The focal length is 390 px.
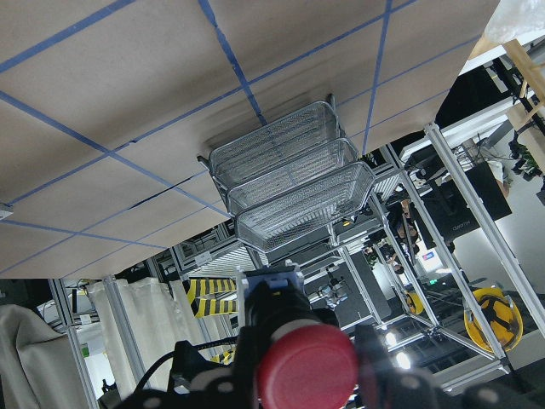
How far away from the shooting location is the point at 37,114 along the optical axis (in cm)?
47.8

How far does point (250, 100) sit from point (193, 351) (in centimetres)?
47.8

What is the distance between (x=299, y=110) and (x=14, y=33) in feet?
1.550

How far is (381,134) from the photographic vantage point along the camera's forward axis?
3.746 feet

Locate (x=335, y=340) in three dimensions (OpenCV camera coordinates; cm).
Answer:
(2.1, 4.8, 13.7)

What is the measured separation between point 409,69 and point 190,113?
0.471 metres

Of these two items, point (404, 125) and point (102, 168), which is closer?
point (102, 168)

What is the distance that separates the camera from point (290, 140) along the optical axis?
0.854 metres

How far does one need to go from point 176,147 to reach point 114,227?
13.98 inches

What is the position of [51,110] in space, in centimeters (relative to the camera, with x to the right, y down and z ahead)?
(-27.6, -11.5, 48.2)

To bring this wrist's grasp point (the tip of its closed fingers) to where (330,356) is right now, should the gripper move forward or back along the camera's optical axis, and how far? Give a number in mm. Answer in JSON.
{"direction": "back", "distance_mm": 24}

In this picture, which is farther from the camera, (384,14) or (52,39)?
(384,14)

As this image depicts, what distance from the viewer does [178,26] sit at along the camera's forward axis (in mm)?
442

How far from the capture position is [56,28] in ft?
1.240

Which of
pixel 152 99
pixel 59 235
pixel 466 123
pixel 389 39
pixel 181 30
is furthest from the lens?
pixel 466 123

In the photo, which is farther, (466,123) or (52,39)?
(466,123)

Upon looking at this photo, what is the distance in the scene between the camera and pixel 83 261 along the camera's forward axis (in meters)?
1.084

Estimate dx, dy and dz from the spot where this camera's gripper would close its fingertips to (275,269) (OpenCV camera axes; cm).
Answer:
(-1.2, -2.5, 3.9)

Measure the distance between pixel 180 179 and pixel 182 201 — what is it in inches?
5.60

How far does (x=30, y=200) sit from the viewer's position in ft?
2.171

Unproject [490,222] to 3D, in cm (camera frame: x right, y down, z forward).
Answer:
(62.5, 5.5, 114.5)

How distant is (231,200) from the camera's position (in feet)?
2.538

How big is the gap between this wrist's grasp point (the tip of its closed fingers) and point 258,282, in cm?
4.4

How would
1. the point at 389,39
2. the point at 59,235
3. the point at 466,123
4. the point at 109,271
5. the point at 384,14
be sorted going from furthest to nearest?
the point at 466,123 → the point at 109,271 → the point at 59,235 → the point at 389,39 → the point at 384,14

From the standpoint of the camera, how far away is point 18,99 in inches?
17.39

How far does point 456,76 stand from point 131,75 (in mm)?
792

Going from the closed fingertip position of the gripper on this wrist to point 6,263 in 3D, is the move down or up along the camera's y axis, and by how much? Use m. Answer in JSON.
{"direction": "down", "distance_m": 0.075}
